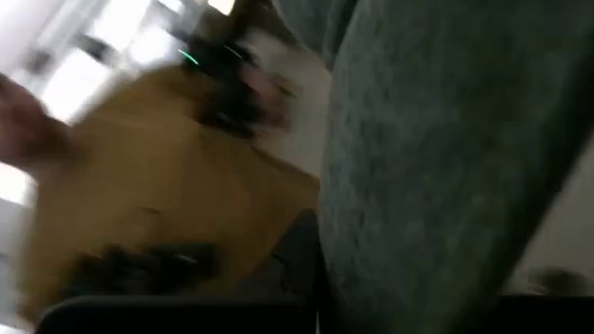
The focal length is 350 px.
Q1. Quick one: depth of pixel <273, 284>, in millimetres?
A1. 61 millimetres, roughly.

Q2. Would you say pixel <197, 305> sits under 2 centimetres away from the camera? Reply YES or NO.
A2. NO

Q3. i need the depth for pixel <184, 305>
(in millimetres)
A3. That's 34 millimetres.

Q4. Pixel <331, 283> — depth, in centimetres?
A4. It's 7.3 centimetres away.

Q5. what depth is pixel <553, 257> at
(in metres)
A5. Its depth is about 0.418 metres.

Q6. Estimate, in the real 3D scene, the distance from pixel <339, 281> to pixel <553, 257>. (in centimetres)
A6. Close to 46.1 centimetres.

